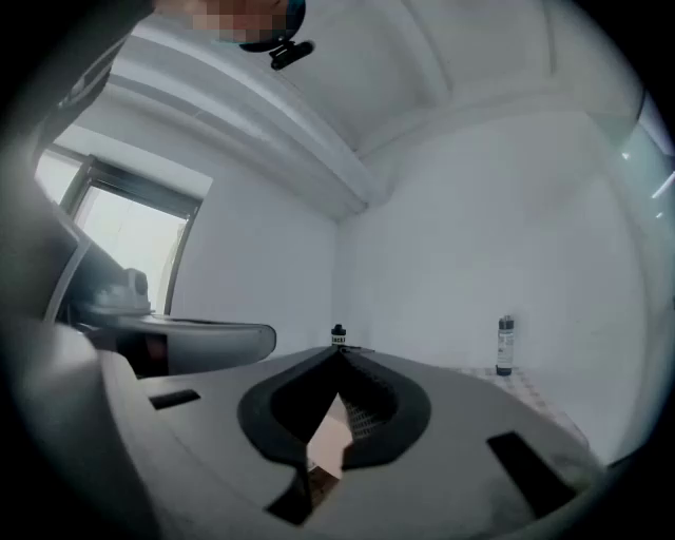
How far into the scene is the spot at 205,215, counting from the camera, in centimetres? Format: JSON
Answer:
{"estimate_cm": 68}
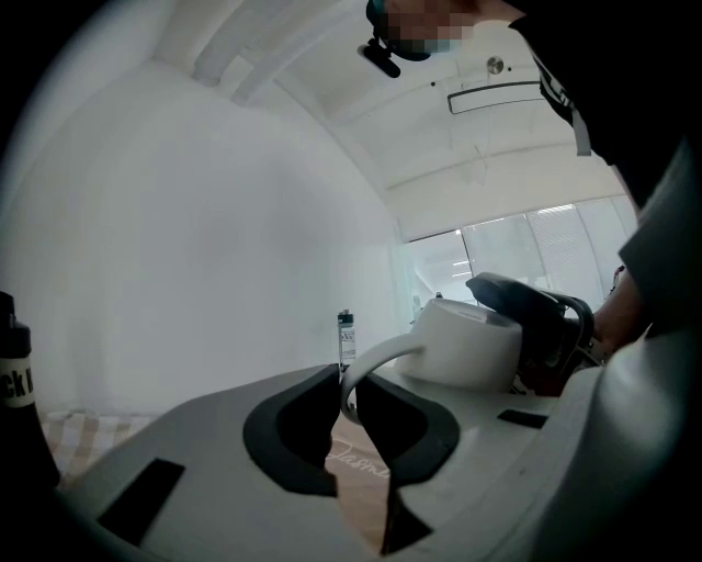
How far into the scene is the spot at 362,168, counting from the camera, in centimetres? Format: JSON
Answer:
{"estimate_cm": 171}
